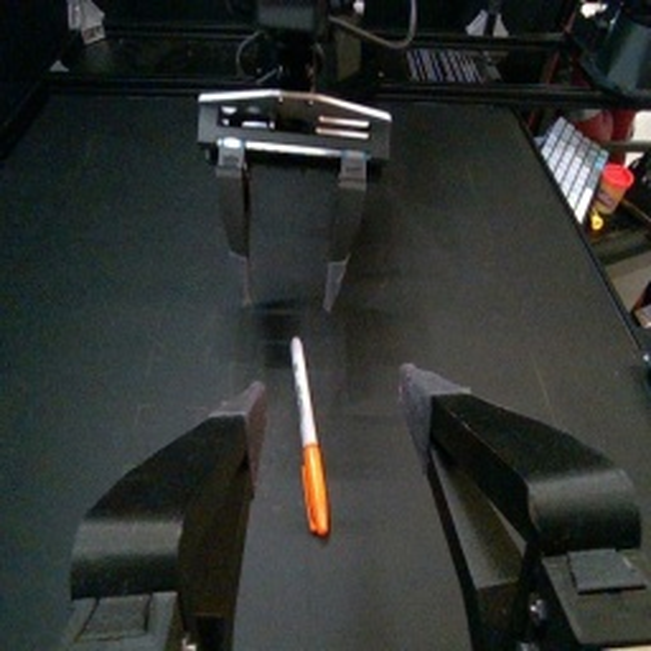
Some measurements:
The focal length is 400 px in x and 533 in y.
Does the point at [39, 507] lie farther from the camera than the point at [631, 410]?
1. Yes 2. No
2
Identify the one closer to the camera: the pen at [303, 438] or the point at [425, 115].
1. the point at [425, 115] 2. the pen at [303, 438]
2
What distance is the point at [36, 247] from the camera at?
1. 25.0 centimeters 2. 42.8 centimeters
2
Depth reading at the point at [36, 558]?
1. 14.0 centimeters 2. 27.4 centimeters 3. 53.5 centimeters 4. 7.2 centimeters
2
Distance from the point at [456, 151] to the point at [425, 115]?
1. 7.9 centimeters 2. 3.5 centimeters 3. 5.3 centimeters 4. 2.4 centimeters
1
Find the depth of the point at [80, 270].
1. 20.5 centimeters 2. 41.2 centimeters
2
